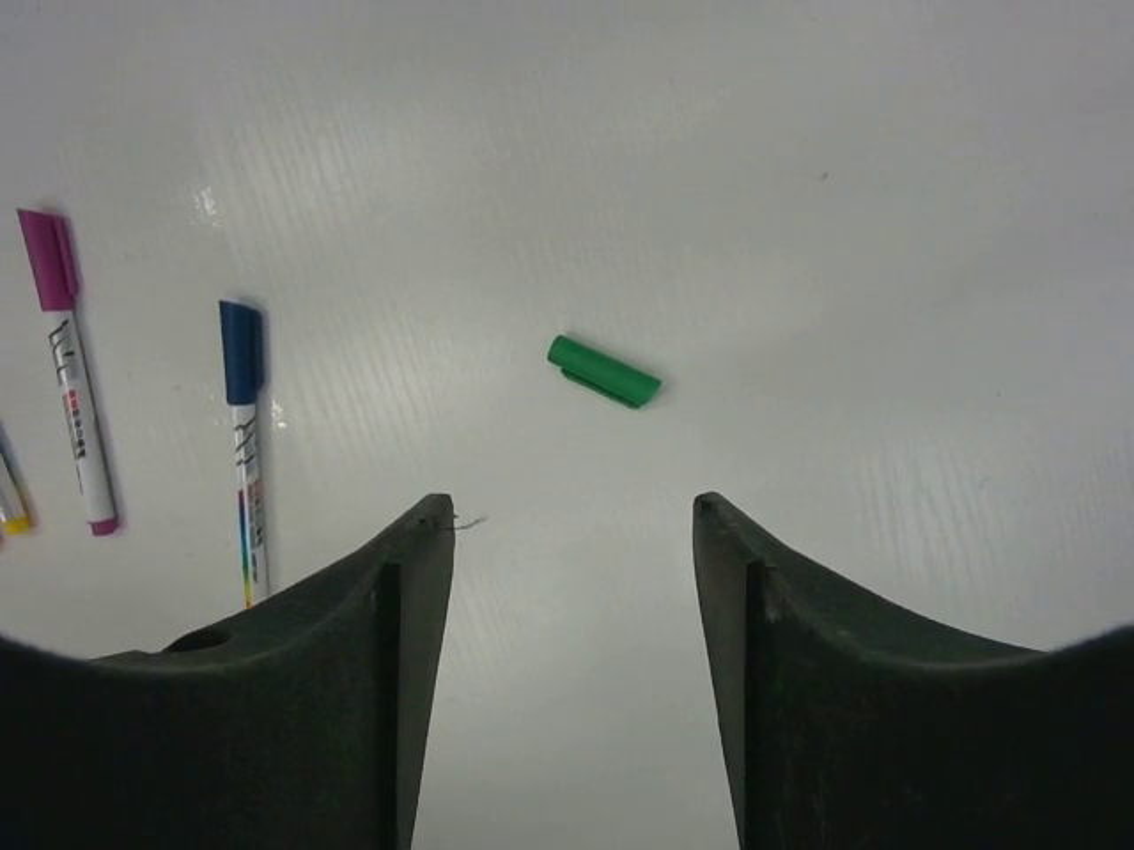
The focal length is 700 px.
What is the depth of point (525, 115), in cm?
24.7
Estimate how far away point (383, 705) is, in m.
0.095
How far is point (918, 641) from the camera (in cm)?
7.0
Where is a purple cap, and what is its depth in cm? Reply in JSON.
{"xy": [45, 229], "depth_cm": 28.0}
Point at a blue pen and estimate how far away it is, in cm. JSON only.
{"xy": [241, 323], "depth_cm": 27.4}
